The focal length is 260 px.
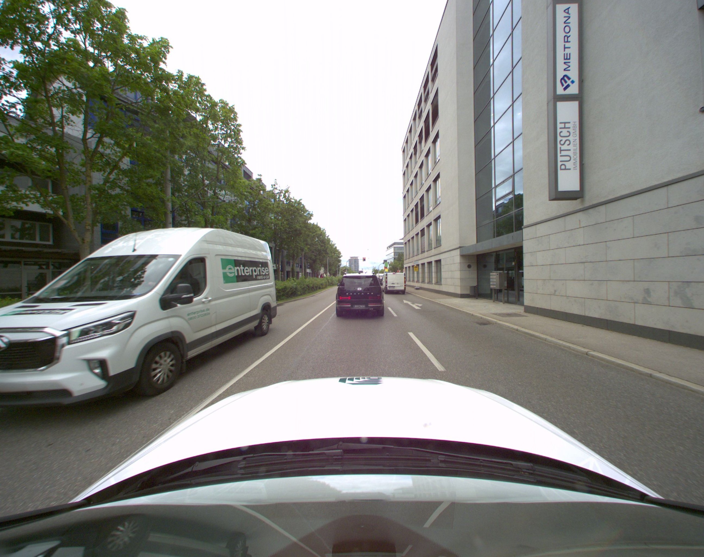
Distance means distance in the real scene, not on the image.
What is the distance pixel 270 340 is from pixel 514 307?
1051cm

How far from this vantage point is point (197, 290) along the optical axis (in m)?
5.13

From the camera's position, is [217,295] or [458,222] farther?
[458,222]

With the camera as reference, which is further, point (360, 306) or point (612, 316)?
point (360, 306)

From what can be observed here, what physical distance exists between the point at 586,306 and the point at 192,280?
9.86 m

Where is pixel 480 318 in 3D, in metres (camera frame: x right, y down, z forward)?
(4.50, 1.50, 9.59)

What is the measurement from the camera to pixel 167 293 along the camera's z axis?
4.13m

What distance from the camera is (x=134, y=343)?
3.45 meters

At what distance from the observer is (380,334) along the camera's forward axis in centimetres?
701

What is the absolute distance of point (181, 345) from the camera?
4.14m

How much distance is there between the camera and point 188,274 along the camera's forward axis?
177 inches

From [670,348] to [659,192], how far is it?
317cm

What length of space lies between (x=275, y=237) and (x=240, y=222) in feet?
27.1

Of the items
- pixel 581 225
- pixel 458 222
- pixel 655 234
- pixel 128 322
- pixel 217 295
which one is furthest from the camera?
pixel 458 222

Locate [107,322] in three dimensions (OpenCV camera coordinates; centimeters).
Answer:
(-323, 58, 340)

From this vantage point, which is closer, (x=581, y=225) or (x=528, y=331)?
(x=528, y=331)

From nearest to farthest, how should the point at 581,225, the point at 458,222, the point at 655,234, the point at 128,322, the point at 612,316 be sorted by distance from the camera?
the point at 128,322 < the point at 655,234 < the point at 612,316 < the point at 581,225 < the point at 458,222

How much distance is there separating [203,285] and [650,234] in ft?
30.3

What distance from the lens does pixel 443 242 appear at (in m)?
20.6

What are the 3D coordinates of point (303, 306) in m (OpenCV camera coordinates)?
(-3.00, 1.65, 14.72)

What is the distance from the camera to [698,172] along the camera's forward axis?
4.90m

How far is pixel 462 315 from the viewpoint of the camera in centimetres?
1049

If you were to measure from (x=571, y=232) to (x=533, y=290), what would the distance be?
2.58 meters
